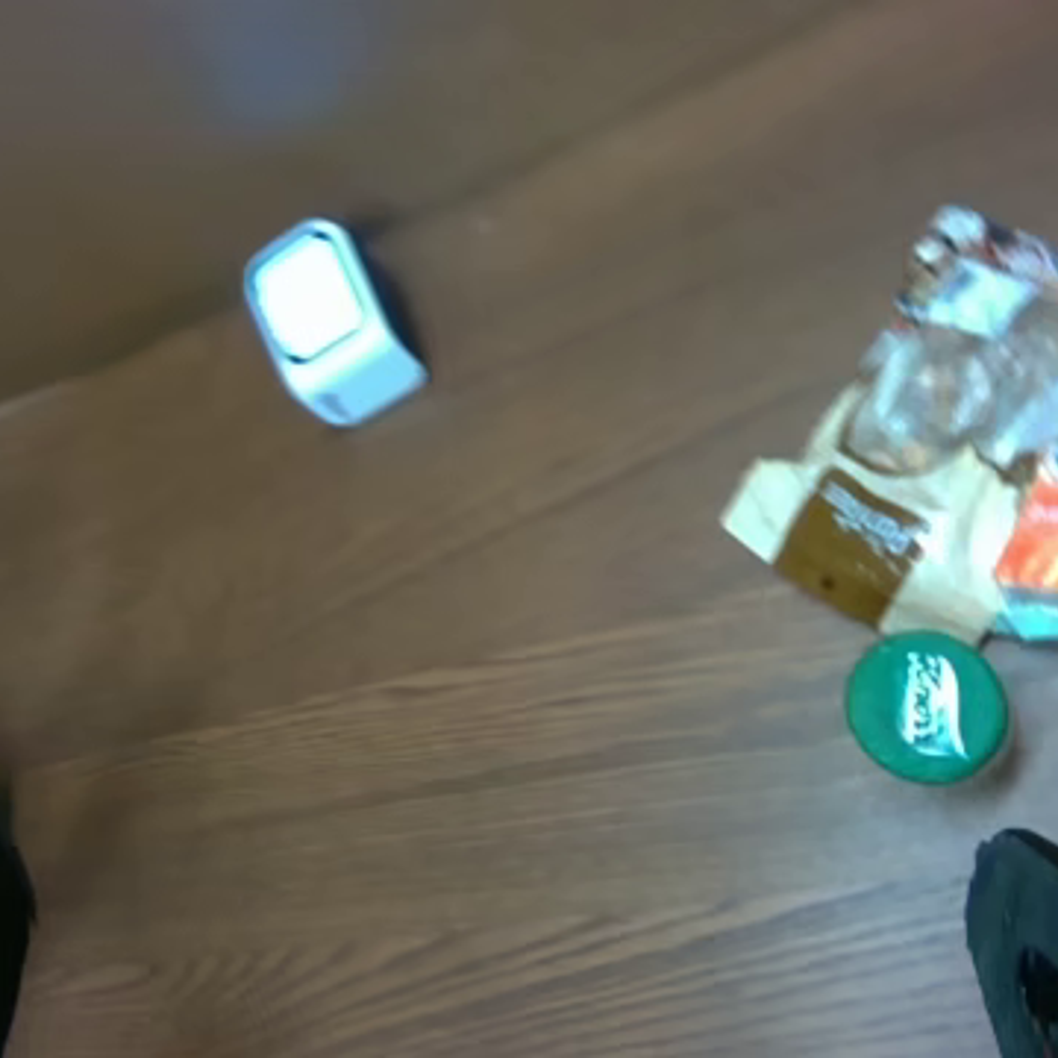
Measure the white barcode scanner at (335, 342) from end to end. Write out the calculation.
Actual size ≈ 14.5 cm
Endpoints: (278, 239), (375, 413)
Size in pixels = √((375 - 278)² + (413 - 239)²) = 199 px
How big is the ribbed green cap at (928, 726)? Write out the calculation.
Actual size ≈ 6.4 cm
Endpoints: (928, 633), (928, 783)
Size in pixels = 783 - 633 = 150 px
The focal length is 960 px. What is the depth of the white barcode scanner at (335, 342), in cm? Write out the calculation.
Depth = focal length · actual size / size in pixels = 960 · 14.5 / 199 = 69.9 cm
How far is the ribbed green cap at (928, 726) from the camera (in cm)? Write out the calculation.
Depth = focal length · actual size / size in pixels = 960 · 6.4 / 150 = 41.0 cm
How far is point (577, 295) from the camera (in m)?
0.670
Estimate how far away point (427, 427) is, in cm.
70.3
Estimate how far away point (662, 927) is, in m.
0.521
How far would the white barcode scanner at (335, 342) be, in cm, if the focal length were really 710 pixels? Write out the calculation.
Depth = focal length · actual size / size in pixels = 710 · 14.5 / 199 = 51.7 cm
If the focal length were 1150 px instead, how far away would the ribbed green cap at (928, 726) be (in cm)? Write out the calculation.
Depth = focal length · actual size / size in pixels = 1150 · 6.4 / 150 = 49.1 cm
